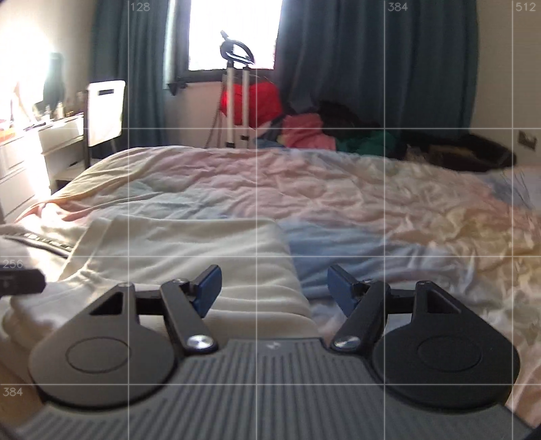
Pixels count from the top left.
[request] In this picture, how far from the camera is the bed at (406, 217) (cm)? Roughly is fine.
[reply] 43
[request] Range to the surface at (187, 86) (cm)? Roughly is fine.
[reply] 162
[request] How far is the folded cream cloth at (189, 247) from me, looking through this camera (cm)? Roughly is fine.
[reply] 26
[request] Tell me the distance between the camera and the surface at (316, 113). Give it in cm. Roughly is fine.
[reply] 146
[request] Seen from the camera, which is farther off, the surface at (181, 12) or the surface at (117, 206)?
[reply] surface at (181, 12)
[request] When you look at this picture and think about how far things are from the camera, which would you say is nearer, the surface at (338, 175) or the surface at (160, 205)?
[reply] surface at (160, 205)
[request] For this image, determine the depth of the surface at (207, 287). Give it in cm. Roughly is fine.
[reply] 11
